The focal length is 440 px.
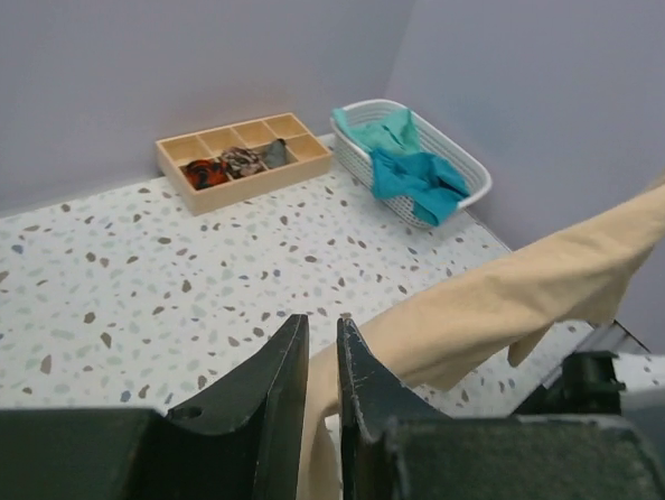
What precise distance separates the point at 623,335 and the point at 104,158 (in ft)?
3.38

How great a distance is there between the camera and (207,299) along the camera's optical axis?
692 mm

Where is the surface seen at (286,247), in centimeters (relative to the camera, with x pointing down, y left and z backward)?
(-0.5, 8.4, -79.8)

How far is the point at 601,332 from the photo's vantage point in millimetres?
820

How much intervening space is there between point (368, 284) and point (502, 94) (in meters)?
0.49

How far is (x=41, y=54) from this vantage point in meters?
0.62

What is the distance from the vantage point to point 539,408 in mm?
679

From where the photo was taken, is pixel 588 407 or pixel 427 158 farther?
pixel 427 158

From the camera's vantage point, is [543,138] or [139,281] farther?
[543,138]

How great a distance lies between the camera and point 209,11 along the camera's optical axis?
2.358 ft

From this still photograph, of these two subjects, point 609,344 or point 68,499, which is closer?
point 68,499

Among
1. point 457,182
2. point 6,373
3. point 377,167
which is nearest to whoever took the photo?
point 6,373

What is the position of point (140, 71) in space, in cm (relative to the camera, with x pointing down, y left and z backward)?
(-29.2, 31.4, -71.9)

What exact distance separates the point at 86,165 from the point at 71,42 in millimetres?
216

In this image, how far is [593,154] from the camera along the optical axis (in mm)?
786

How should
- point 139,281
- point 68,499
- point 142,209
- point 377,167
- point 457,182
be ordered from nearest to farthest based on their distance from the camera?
point 68,499 → point 139,281 → point 142,209 → point 377,167 → point 457,182

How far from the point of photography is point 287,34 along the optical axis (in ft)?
2.75

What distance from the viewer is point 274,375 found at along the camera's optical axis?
0.09 m

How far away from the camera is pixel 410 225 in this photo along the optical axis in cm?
91.1

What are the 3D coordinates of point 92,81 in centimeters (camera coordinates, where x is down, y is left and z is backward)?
(-26.2, 37.3, -68.4)

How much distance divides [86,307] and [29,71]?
1.129 ft

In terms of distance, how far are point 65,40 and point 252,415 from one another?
741 millimetres

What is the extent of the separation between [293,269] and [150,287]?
0.762 feet
